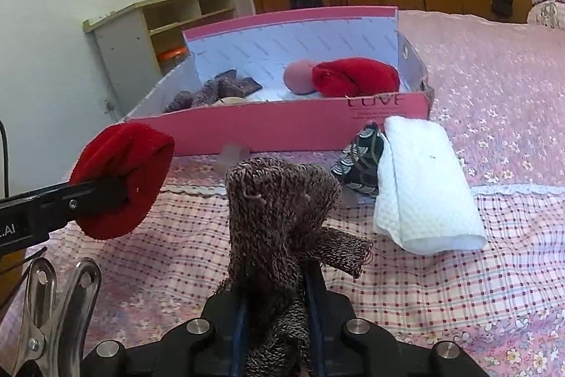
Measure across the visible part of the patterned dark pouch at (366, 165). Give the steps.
Physical span: about 3.8 cm
Edges: (349, 188), (385, 141)
Apparent span = sqrt((385 - 349)^2 + (188 - 141)^2) = 59 px
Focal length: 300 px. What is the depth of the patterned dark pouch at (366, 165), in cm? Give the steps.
Distance = focal length * physical span / apparent span = 300 * 3.8 / 59 = 19.3 cm
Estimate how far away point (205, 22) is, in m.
1.829
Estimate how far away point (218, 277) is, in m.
0.177
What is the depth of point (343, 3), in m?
2.587
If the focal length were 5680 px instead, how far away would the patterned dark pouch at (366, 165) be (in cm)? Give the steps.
Distance = focal length * physical span / apparent span = 5680 * 3.8 / 59 = 365.8 cm
